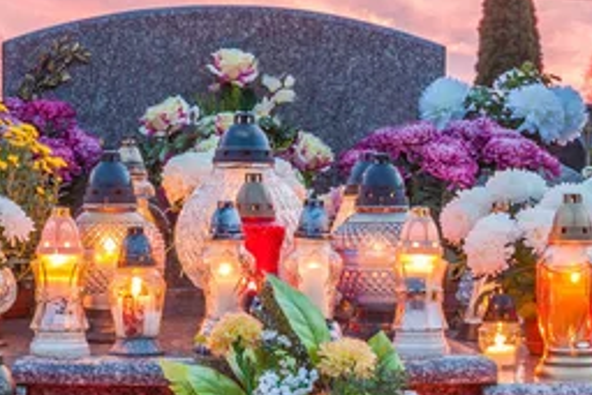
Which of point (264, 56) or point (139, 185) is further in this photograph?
point (264, 56)

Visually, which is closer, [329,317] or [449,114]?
[329,317]

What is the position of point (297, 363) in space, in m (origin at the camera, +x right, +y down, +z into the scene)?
(0.00, 0.46, 3.38)

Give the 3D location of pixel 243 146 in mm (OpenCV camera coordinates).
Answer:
(-197, -191, 4702)

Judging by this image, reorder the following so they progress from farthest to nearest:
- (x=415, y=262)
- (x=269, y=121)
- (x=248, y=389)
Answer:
1. (x=269, y=121)
2. (x=415, y=262)
3. (x=248, y=389)

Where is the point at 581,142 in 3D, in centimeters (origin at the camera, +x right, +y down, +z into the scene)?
(281, -54, 1233)

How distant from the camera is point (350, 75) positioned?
25.7 feet

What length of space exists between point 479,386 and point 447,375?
0.54 ft

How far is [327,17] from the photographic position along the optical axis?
7819 mm

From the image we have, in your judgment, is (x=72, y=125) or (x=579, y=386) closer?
(x=579, y=386)

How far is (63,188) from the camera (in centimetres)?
693

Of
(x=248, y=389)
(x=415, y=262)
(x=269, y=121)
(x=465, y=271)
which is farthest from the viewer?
(x=269, y=121)

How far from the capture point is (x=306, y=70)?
25.5ft

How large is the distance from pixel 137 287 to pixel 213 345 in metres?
0.69

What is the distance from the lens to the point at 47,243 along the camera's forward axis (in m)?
4.16

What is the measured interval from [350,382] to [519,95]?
465 centimetres

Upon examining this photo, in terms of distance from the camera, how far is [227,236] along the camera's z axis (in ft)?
13.3

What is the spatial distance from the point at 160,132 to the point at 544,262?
10.9 feet

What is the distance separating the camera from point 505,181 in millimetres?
4917

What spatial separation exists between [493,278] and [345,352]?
1547 mm

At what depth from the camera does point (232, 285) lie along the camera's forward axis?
13.4 ft

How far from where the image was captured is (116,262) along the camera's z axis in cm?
442

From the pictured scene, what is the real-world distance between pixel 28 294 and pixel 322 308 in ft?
8.15
